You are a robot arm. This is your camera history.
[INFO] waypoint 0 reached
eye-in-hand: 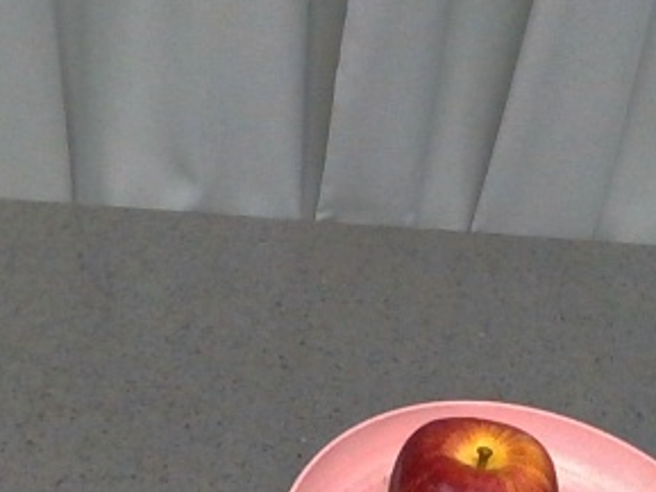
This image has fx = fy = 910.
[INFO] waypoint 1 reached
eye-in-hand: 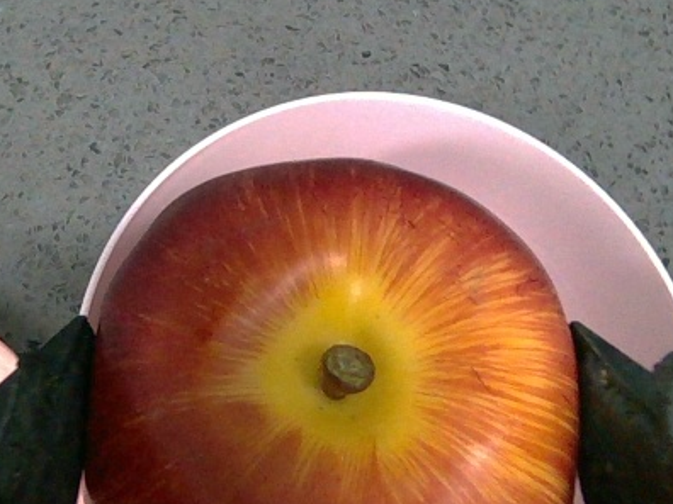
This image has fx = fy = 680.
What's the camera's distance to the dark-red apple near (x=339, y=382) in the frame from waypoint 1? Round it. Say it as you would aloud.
Eight centimetres
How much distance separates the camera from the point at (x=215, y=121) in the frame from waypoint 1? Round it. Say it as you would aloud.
Twenty centimetres
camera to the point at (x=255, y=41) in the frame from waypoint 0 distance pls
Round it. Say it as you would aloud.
Sixty-eight centimetres
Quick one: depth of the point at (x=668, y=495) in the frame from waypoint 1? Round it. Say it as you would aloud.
Eight centimetres
